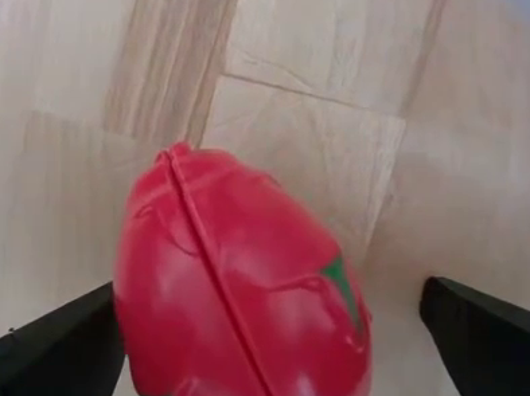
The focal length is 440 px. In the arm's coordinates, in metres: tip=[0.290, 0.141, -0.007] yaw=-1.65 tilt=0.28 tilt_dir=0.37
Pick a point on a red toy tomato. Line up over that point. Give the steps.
Red toy tomato: at (240, 341)
Going straight down, the gripper lands at: (279, 296)
Gap right in the image ≈ -0.004 m
Gap up in the image ≈ 0.005 m (measured parallel to the ground, though from here the point appears below the landing spot)
Image right, in the arm's axes = (cos(yaw), sin(yaw)) = (cos(-1.65), sin(-1.65)) = (-0.079, -0.997)
Image up, in the arm's axes = (-sin(yaw), cos(yaw)) = (0.997, -0.079)
Move = gap right × image right + gap up × image up = -0.004 × (-0.079, -0.997) + 0.005 × (0.997, -0.079) = (0.005, 0.004) m
Target = tip + move = (0.290, 0.141) + (0.005, 0.004) = (0.295, 0.145) m
Length of the move = √(0.005² + 0.004²) = 0.006 m
Lined up before the move (within 0.02 m)? 0.006 < 0.02, so yes
